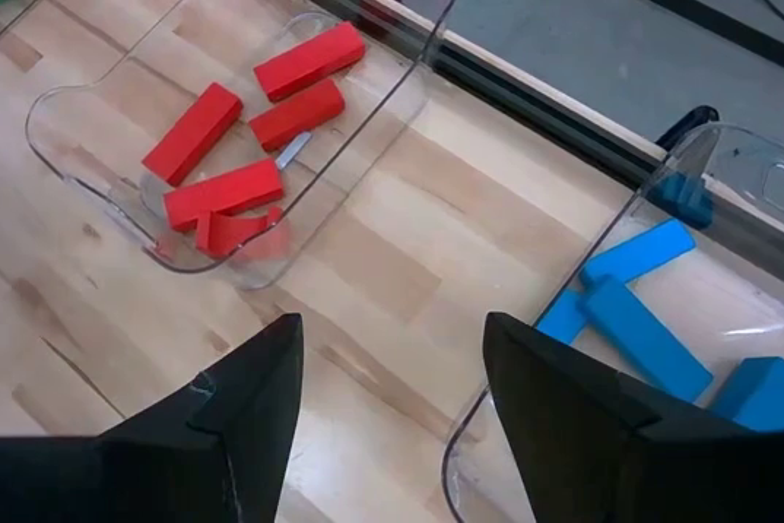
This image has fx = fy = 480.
- If you read the image row by row starting at the top edge, which of the blue rectangular block at (643, 253) or the red rectangular block at (314, 105) comes up first?
- the red rectangular block
- Which way in the image would the red rectangular block at (314, 105) need to slide to cover the blue rectangular block at (643, 253), left or right?
- right
- Would a left-to-right scan of this photo reach the red rectangular block at (314, 105) before the blue rectangular block at (643, 253)?
- yes
- If y counts upward from the bottom of the image, does min(y of the blue rectangular block at (643, 253), y of the red rectangular block at (314, 105)) equal the y of the blue rectangular block at (643, 253)?
- yes
